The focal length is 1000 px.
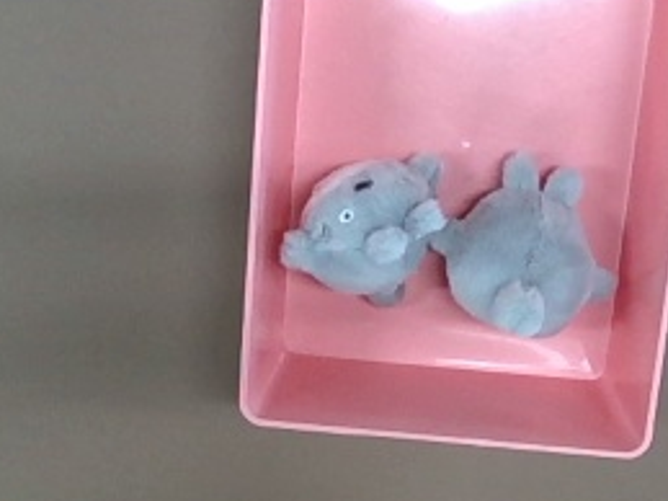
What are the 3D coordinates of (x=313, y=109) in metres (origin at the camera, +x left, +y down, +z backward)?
(0.013, -0.092, -0.650)

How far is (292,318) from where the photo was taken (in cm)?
68.5

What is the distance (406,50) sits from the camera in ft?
2.076

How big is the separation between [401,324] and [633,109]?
0.684 feet

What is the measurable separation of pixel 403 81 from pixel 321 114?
2.28 inches

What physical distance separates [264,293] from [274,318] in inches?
1.38

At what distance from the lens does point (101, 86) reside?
65.7cm

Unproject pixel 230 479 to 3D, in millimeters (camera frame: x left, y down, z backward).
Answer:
(72, 160, -715)

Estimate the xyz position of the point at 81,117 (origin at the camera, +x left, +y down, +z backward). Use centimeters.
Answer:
(16.5, -8.8, -66.3)

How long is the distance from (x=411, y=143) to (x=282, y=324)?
15.0cm

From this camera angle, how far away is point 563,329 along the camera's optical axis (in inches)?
26.24

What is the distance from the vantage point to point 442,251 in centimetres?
62.8

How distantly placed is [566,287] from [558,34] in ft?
0.525

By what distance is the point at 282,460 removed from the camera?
70.8cm

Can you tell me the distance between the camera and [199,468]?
71.5 centimetres

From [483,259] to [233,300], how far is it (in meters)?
0.179

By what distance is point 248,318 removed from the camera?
1.958 feet

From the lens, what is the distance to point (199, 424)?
0.707m
